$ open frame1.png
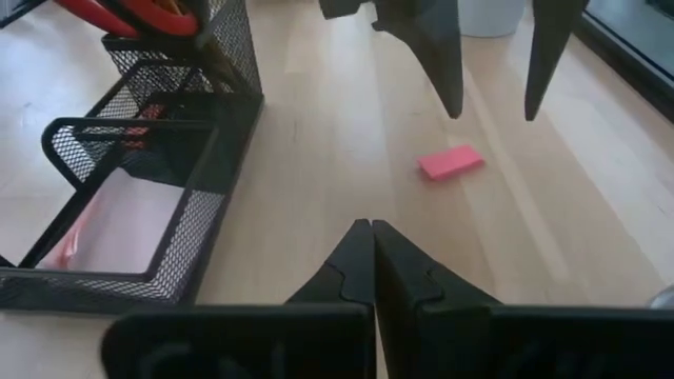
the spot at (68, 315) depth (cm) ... 18.2
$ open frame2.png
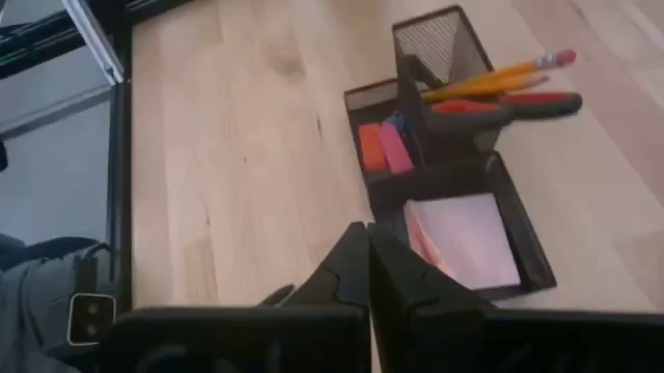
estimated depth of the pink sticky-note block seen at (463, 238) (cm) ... 27.2
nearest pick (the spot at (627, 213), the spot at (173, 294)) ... spot at (627, 213)
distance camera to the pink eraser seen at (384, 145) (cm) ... 31.9
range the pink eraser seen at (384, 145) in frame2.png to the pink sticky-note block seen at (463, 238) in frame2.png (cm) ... 10.9
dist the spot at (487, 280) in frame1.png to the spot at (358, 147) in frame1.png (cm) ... 13.3
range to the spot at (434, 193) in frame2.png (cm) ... 29.1
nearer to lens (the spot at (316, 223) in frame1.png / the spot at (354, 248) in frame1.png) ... spot at (354, 248) in frame1.png
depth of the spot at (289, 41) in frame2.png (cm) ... 41.3
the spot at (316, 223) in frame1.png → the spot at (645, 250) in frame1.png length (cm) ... 19.8
